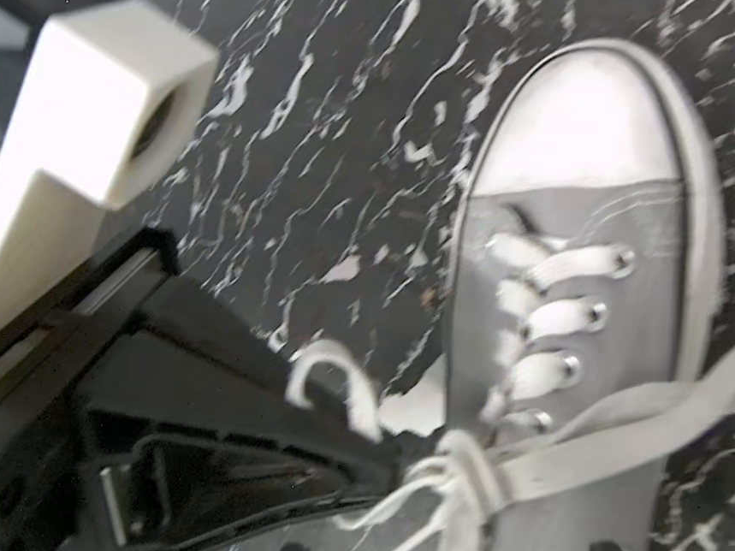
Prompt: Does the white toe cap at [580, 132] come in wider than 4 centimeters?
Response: Yes

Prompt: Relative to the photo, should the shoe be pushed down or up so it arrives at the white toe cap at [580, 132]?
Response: Up

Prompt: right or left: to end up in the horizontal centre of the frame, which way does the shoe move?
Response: Left

